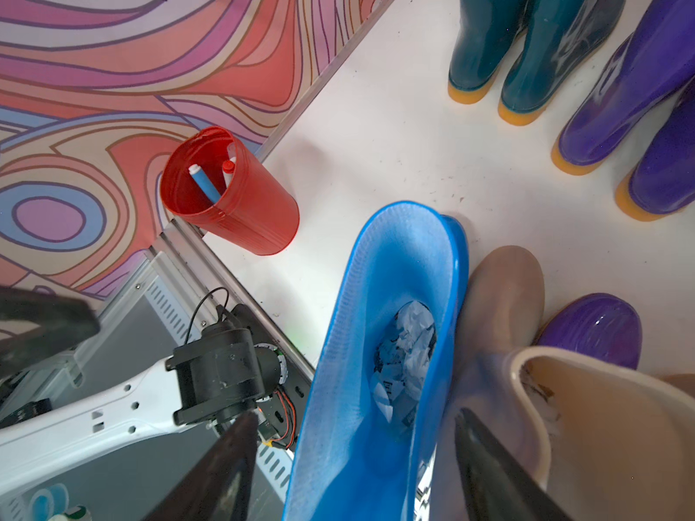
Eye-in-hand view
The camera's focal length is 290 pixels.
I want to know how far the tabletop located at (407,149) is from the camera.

Depth: 43.8 centimeters.

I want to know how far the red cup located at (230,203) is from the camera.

Depth: 32.4 centimeters.

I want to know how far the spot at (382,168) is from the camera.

Depth: 44.2 centimeters.

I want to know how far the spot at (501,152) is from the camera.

Depth: 39.7 centimeters.

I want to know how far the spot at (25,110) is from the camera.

Depth: 33.0 centimeters.

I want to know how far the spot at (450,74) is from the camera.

Depth: 40.3 centimeters.

